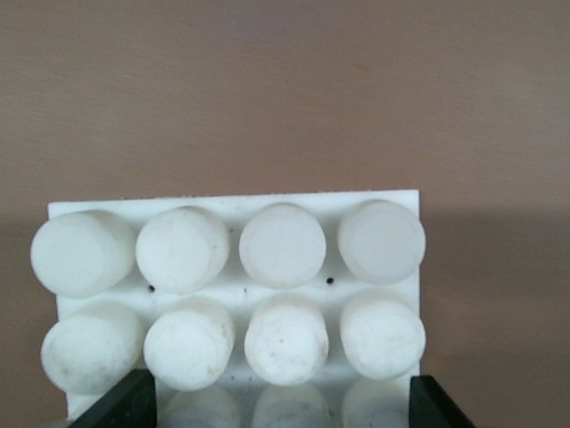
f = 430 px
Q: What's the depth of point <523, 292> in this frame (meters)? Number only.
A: 0.157
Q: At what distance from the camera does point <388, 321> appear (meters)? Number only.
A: 0.134
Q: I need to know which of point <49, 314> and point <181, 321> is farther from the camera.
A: point <49, 314>
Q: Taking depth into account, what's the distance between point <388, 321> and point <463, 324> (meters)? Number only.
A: 0.044
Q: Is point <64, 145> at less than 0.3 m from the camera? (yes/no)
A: yes
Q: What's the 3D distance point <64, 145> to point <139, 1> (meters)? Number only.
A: 0.056
